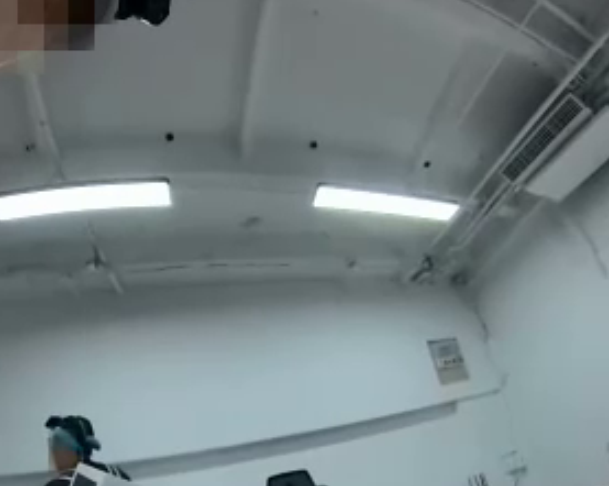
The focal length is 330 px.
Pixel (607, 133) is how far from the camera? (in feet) roughly 6.4 ft
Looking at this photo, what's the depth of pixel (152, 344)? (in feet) roughly 9.8 ft
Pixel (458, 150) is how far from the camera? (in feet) roughly 9.5 ft
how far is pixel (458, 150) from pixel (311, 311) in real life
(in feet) roughly 7.0 ft
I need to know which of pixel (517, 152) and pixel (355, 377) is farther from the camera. pixel (355, 377)
